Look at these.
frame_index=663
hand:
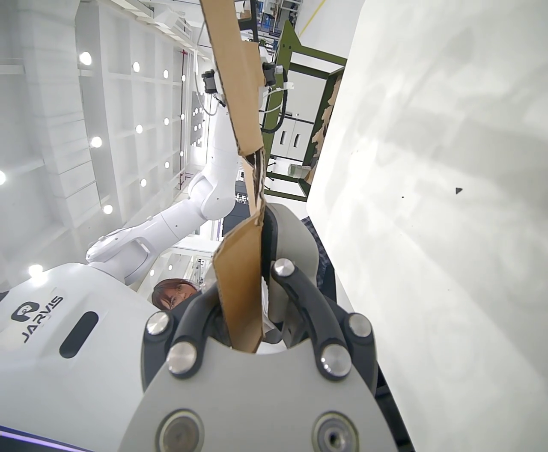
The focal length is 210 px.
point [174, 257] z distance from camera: 580.0 cm
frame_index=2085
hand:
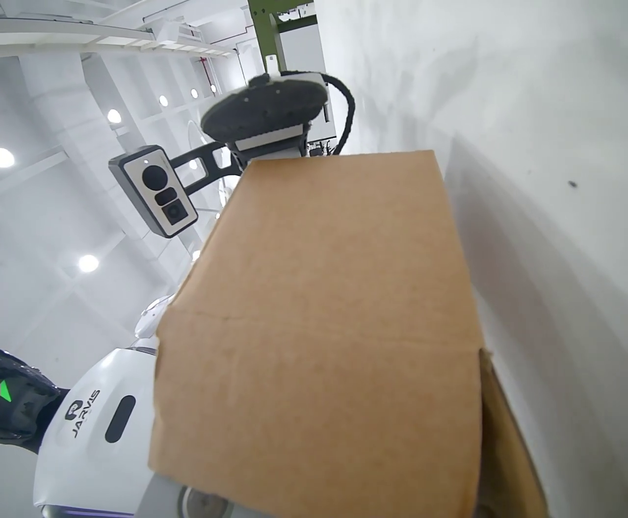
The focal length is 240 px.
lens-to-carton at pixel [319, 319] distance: 5.7 cm
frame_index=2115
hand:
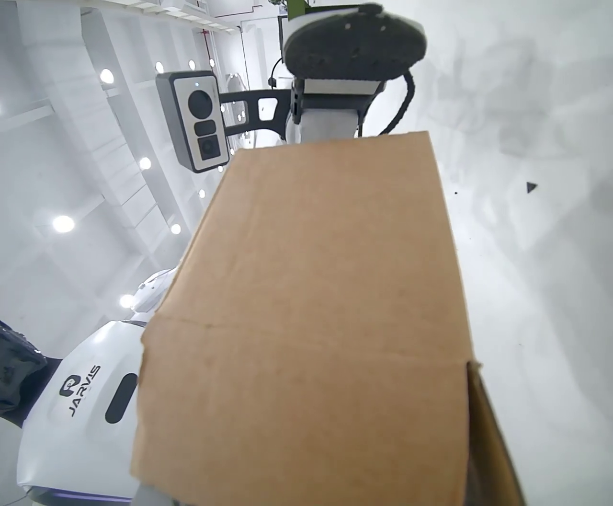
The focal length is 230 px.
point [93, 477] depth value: 26.5 cm
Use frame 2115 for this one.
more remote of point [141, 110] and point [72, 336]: point [141, 110]
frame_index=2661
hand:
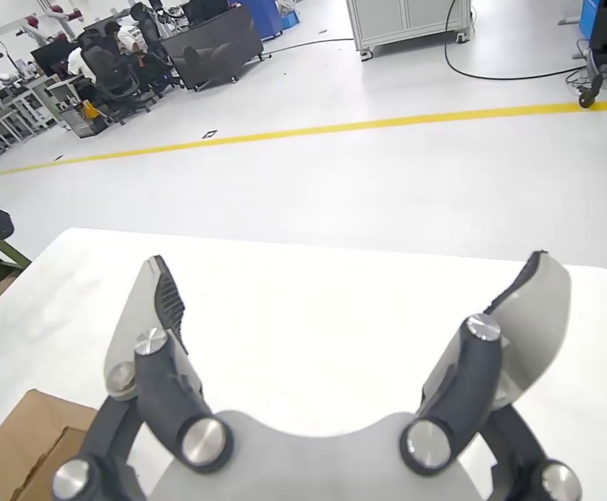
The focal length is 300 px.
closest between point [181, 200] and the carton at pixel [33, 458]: the carton at pixel [33, 458]
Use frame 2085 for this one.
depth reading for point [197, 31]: 545.6 cm
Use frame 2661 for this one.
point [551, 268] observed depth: 7.3 cm
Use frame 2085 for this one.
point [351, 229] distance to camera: 7.2 cm
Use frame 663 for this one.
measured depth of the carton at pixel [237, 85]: 8.7 cm
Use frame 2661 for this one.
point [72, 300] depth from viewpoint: 52.3 cm
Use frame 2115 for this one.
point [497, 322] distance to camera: 16.9 cm
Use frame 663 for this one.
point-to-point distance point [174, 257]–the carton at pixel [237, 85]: 637.3 cm
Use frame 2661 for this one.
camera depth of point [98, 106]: 314.2 cm
